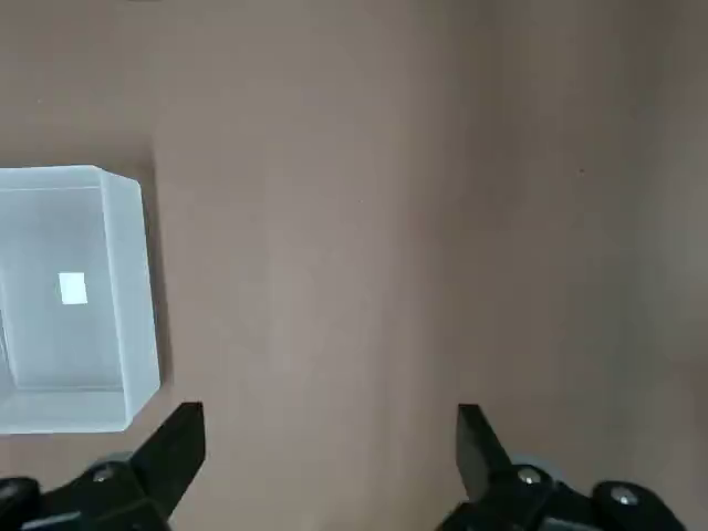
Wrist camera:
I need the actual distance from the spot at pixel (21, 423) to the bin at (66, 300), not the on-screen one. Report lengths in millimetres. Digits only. 169
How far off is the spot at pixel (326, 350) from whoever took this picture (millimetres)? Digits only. 616
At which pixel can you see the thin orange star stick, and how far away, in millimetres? can't see any thin orange star stick
